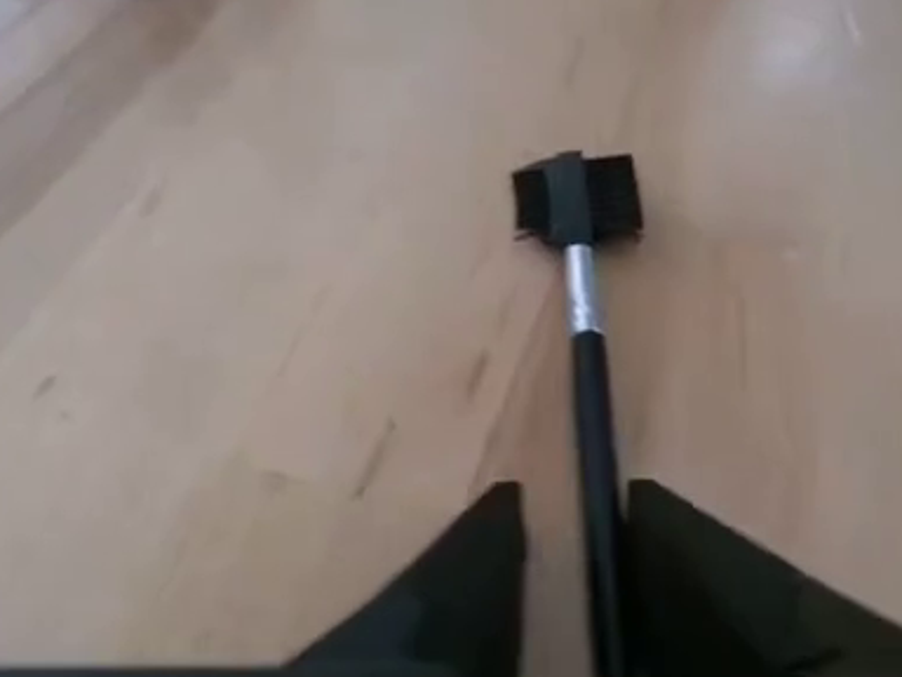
How far should the hand move laterally to line up with the thin dark brush at 581,363, in centimeters? Return JSON. Count right as positive. Answer: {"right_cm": -0.1}
